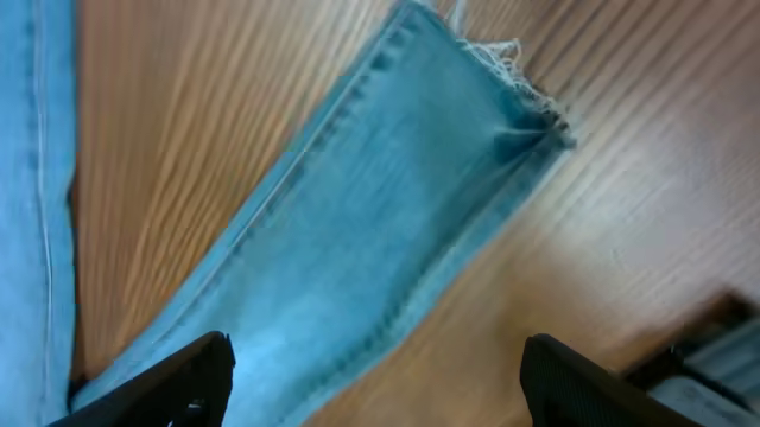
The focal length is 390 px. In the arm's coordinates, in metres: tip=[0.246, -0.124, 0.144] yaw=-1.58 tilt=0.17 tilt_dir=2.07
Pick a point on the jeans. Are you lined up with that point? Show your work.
Jeans: pixel (429, 146)
Going straight down, the gripper lands at: (417, 145)
Offset right in the image ≈ 0.007 m
Offset up in the image ≈ 0.000 m
Image right, in the arm's axes = (cos(yaw), sin(yaw)) = (cos(-1.58), sin(-1.58)) = (-0.009, -1.000)
Image up, in the arm's axes = (-sin(yaw), cos(yaw)) = (1.000, -0.009)
Move = offset right × image right + offset up × image up = 0.007 × (-0.009, -1.000) + 0.000 × (1.000, -0.009) = (0.000, -0.007) m
Target = tip + move = (0.246, -0.124) + (0.000, -0.007) = (0.246, -0.131) m
Distance to move = √(0.000² + (-0.007)²) = 0.007 m
Lined up (within 0.02 m)? 0.007 < 0.02, so yes
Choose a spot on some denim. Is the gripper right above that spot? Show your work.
Denim: pixel (38, 110)
Going straight down, the gripper lands at: (417, 145)
Offset right in the image ≈ -0.260 m
Offset up in the image ≈ 0.010 m
Image right, in the arm's axes = (cos(yaw), sin(yaw)) = (cos(-1.58), sin(-1.58)) = (-0.009, -1.000)
Image up, in the arm's axes = (-sin(yaw), cos(yaw)) = (1.000, -0.009)
Move = offset right × image right + offset up × image up = -0.260 × (-0.009, -1.000) + 0.010 × (1.000, -0.009) = (0.012, 0.260) m
Target = tip + move = (0.246, -0.124) + (0.012, 0.260) = (0.258, 0.136) m
Distance to move = √(0.012² + 0.260²) = 0.260 m
Lined up (within 0.02 m)? 0.260 ≥ 0.02, so no
